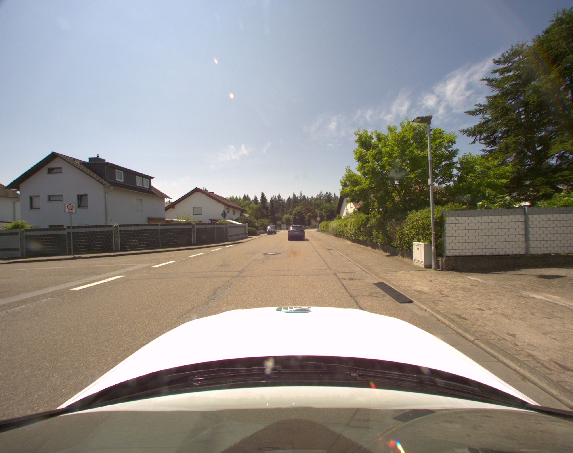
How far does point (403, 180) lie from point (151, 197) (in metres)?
27.5

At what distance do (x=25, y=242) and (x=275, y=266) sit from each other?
58.9ft

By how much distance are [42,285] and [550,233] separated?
14805mm

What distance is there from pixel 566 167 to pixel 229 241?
24.0 metres

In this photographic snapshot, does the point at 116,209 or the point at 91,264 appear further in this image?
the point at 116,209

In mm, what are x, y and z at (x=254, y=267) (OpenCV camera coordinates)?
(-1339, 1533, 7913)

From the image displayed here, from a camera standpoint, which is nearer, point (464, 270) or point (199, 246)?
point (464, 270)

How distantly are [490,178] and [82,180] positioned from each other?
30.2m

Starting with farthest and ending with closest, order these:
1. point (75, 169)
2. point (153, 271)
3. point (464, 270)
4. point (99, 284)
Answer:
point (75, 169) → point (153, 271) → point (464, 270) → point (99, 284)

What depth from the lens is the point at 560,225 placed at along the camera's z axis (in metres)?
6.67

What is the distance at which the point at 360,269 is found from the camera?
7.28 metres

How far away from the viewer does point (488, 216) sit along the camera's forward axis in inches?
264

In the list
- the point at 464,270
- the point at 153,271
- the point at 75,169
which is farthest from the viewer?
the point at 75,169

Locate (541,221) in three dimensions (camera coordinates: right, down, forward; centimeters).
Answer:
(780, -12, 665)

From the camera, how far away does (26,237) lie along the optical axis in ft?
46.1

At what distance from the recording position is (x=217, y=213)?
36746mm

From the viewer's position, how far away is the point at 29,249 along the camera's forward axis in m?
14.1

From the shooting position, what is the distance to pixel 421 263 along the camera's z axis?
7202mm

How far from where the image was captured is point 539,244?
263 inches

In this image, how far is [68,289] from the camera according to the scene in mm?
5277

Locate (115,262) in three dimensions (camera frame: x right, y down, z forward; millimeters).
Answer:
(-7553, 1603, 9243)

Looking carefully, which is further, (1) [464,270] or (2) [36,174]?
(2) [36,174]

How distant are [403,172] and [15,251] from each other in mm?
24139
